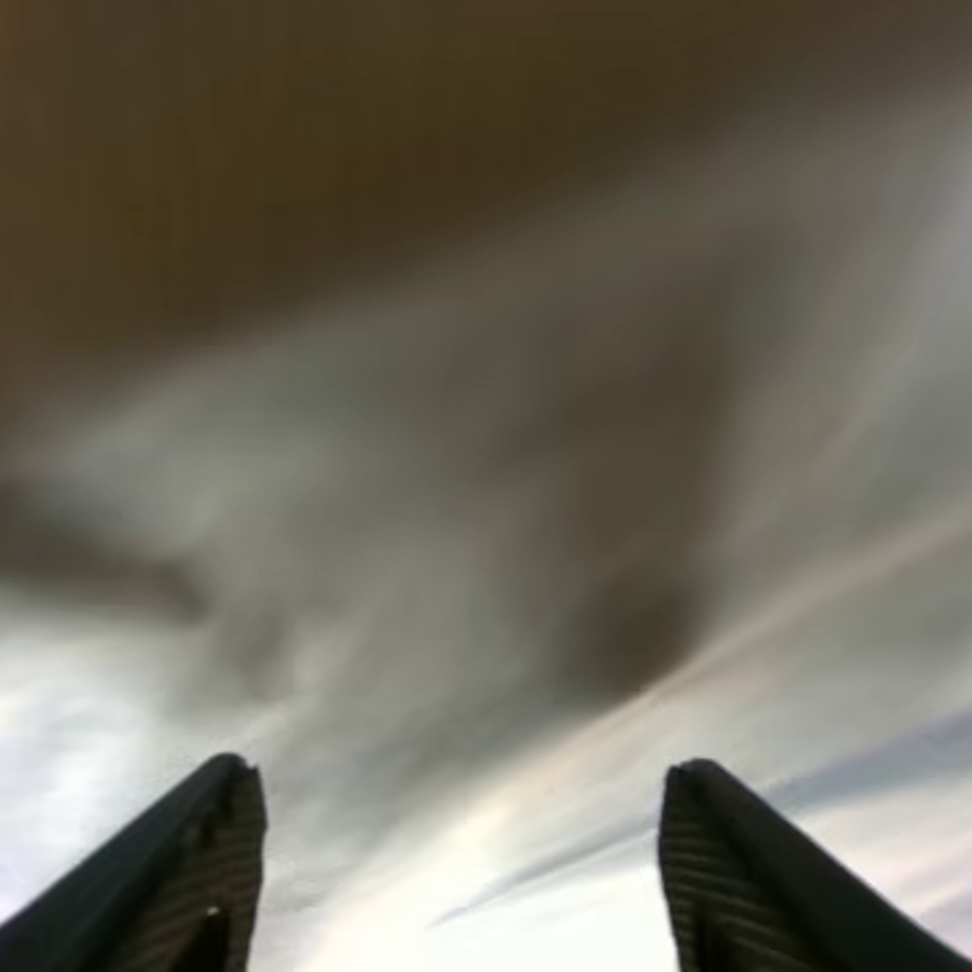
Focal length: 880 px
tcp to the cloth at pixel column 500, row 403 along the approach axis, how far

1.2 centimetres

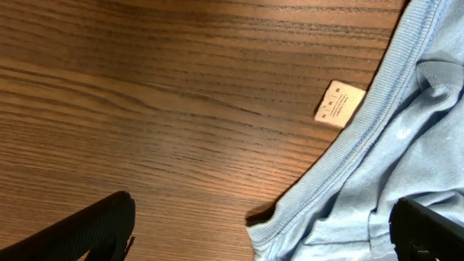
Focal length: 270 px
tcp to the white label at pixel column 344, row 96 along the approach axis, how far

7.7 centimetres

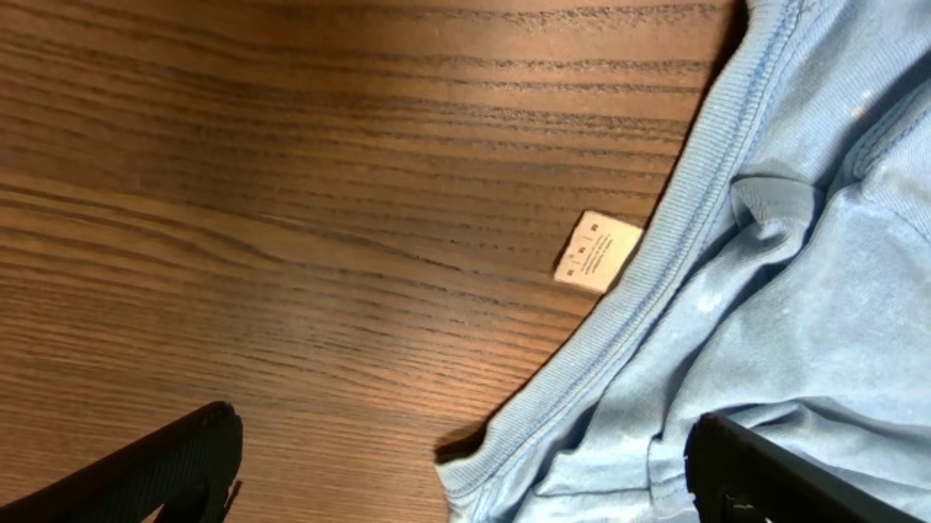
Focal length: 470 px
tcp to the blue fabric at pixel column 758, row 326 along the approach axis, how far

6.8 centimetres

